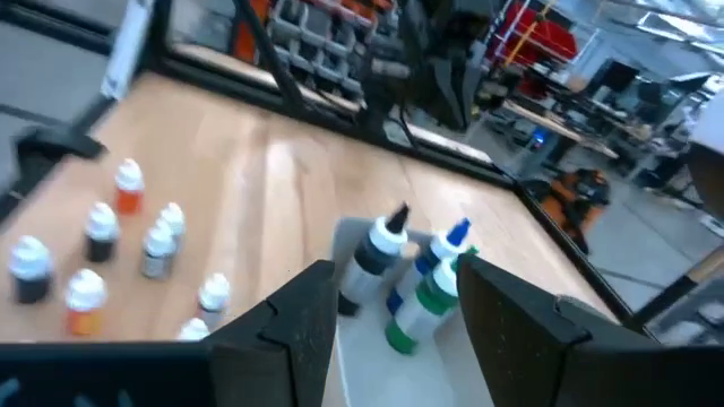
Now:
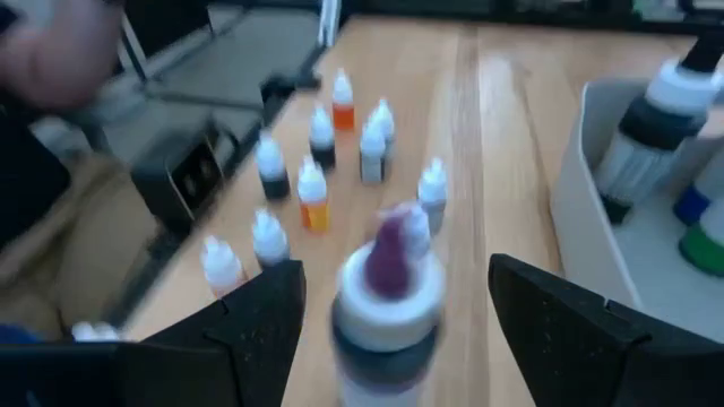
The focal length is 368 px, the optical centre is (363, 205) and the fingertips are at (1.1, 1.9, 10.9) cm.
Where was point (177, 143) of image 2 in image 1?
out of view
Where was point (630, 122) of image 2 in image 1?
[360, 252]
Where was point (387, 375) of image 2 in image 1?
out of view
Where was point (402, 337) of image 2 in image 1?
out of view
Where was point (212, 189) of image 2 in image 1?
out of view
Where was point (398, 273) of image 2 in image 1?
out of view
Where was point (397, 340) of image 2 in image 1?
out of view
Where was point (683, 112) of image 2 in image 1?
[387, 252]
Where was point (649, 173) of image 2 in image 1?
[369, 286]
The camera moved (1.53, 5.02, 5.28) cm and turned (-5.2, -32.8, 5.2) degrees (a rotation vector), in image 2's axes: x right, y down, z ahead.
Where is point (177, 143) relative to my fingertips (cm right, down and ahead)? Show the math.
Same point in image 1: out of view, so can't triangulate
Depth by eye: about 22.1 cm
Right of the camera: about -11.3 cm
Down from the camera: about -3.8 cm
From the fingertips = (right, down, depth) - fingertips = (-11.3, -3.8, 22.1) - (1.1, 1.9, 10.9) = (-12.4, -5.7, 11.2) cm
If I closed now, would that point be between the fingertips? no
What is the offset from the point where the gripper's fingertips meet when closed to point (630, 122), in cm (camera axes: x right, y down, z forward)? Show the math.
Same point in image 1: (360, 252)
Lens distortion: small
Without the rotation = (360, 252) rotated by (5.2, 32.8, -5.2) degrees = (599, 212)
Shift in y = 212 - 122 = 90 px
Pixels from centre = 212 - 205 = 7 px
Depth = (focal length * move down - pixels from centre * move ahead) / shift = (368 * 5.02 - 7 * 5.28) / 90 = (1847.36 - 36.96) / 90 = 1810.4 / 90 = 20.1 cm
Right of the camera: about 14.8 cm
Down from the camera: about -4.6 cm
From the fingertips = (right, down, depth) - fingertips = (14.8, -4.6, 20.1) - (1.1, 1.9, 10.9) = (13.7, -6.5, 9.2) cm
If I closed now, would that point be between the fingertips? no
